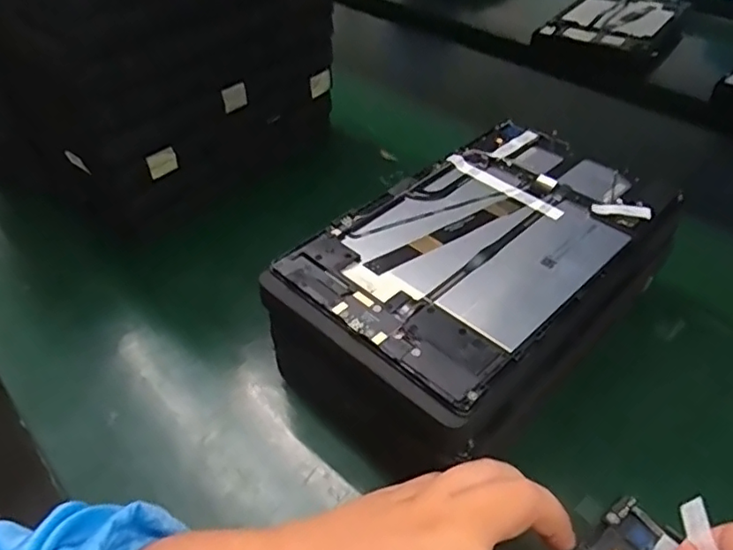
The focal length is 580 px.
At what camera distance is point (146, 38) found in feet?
1.41

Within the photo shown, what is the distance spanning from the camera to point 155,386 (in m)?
0.39

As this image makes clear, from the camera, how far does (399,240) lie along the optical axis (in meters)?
0.37

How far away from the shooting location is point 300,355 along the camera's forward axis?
38.4cm

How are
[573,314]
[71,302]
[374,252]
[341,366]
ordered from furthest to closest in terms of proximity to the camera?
[71,302], [341,366], [374,252], [573,314]

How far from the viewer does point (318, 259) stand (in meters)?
0.35

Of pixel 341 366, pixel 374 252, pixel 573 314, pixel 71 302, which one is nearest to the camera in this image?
pixel 573 314

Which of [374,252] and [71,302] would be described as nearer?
[374,252]

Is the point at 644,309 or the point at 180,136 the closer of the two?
the point at 644,309

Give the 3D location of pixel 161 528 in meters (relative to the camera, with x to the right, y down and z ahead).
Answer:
(-0.096, 0.118, 0.271)

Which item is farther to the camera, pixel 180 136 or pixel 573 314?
pixel 180 136

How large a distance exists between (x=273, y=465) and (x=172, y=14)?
1.082 ft

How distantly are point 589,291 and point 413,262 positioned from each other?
101 millimetres

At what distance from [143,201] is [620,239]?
0.37 meters

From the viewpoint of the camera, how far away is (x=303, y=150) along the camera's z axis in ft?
1.88

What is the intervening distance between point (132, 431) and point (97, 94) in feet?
0.97

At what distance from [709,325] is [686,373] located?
55mm

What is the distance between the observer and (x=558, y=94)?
1077mm

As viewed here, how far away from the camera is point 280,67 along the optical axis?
0.53m

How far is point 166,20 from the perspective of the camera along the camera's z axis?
0.43 m

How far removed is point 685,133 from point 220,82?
2.842 ft

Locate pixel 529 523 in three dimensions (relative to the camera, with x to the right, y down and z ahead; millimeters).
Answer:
(68, 103, 243)

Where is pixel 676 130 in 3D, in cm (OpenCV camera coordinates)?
(53.9, -25.1, 101.2)
